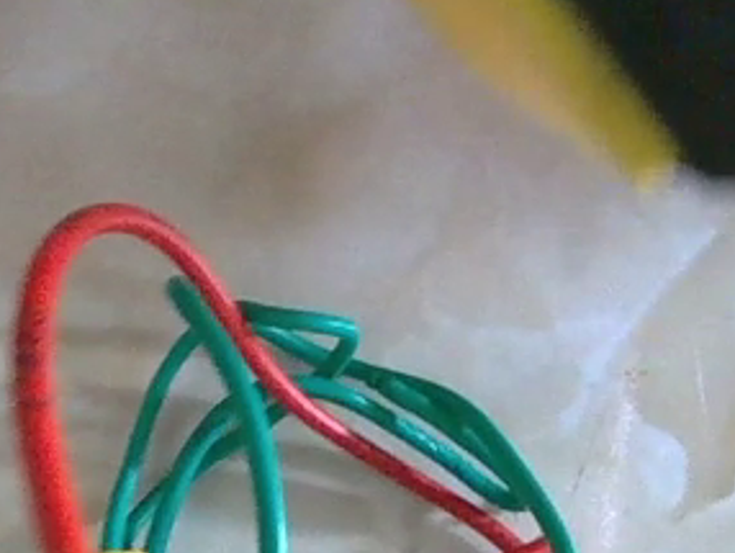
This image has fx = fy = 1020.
The Euclidean distance from the surface at <530, 19> to the surface at <350, 502> measures 10 centimetres.
The difference in camera distance, the surface at <111, 271> minus the surface at <530, 19>, is 9 centimetres.
Looking through the camera, the surface at <391, 384> is about 15 centimetres away.
In camera coordinates, the surface at <350, 502> has a depth of 15 centimetres.
Going straight from the surface at <52, 227> to the surface at <391, 384> covers 6 centimetres.
